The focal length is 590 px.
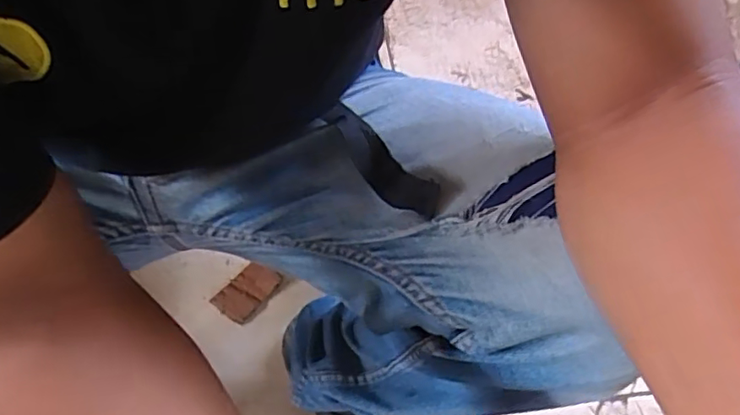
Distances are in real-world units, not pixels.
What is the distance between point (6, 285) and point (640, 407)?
680 mm

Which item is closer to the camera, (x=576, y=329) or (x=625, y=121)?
(x=625, y=121)

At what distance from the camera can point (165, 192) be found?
38.5 cm

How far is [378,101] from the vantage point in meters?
0.40

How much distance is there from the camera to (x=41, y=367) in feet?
0.81

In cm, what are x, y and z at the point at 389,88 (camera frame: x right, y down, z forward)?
(1.3, -8.4, 41.2)

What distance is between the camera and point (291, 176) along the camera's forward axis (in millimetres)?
384

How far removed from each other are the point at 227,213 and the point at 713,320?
285mm

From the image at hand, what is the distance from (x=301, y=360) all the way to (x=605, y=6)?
0.43m

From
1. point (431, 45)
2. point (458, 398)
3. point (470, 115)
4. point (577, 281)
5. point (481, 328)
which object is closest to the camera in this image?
point (577, 281)

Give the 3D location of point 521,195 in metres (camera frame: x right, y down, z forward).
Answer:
(0.080, -0.006, 0.311)

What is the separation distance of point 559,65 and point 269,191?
204mm

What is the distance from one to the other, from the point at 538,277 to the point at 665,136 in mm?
94

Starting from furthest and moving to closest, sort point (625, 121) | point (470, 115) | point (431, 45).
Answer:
1. point (431, 45)
2. point (470, 115)
3. point (625, 121)

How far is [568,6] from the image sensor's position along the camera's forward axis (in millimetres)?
246

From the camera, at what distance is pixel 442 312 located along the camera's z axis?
0.33 m

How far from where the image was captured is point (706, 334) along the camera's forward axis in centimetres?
22.2

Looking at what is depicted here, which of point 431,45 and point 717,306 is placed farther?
point 431,45

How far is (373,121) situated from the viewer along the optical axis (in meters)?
0.38

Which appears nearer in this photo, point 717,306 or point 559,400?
point 717,306

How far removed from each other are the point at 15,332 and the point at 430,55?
84.2 cm

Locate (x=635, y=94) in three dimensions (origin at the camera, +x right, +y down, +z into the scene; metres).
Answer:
(0.112, -0.048, 0.248)

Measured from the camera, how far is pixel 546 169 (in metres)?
0.31
